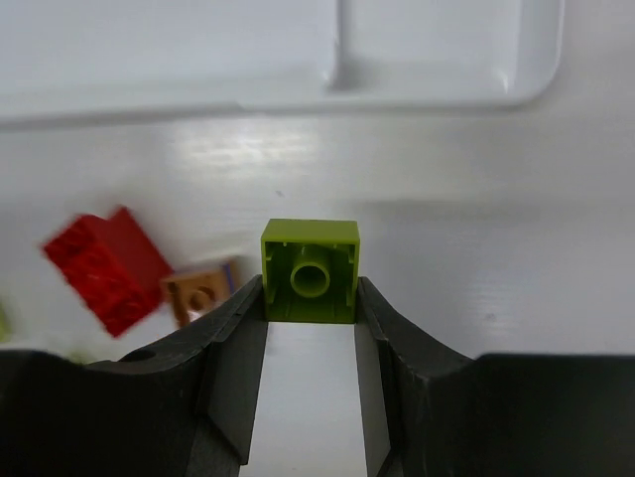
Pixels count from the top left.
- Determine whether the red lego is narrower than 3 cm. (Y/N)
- N
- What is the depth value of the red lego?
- 20.4 cm
